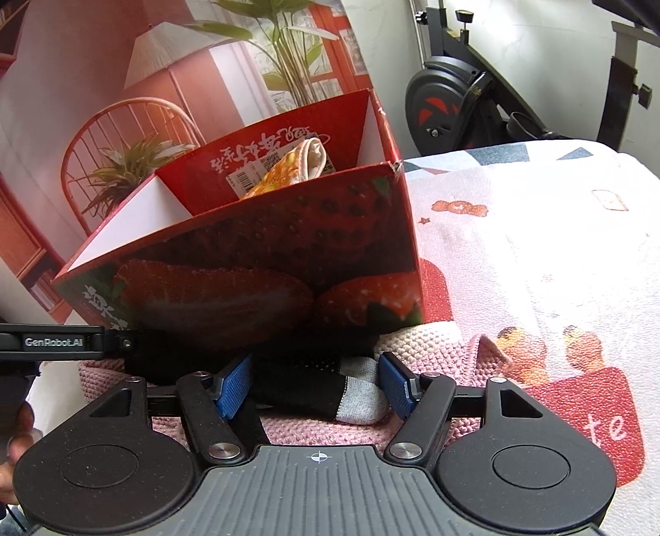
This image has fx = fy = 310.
Compute the depth of the surface at (538, 208) in camera coordinates. [millimetres] Reply in plain English. About 243 millimetres.
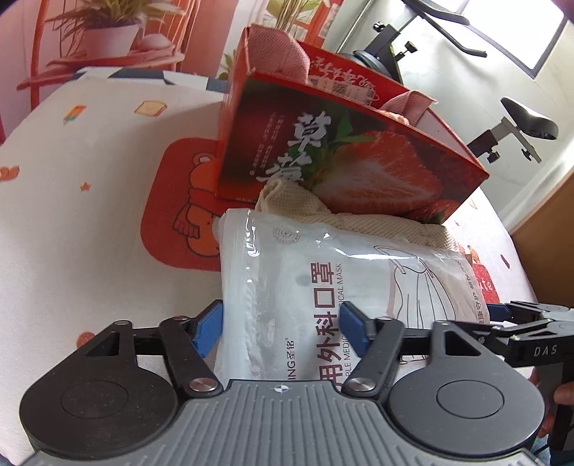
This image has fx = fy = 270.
Compute the depth of the surface at (64, 293) in camera coordinates. [millimetres] Reply in plain English. About 149 millimetres.
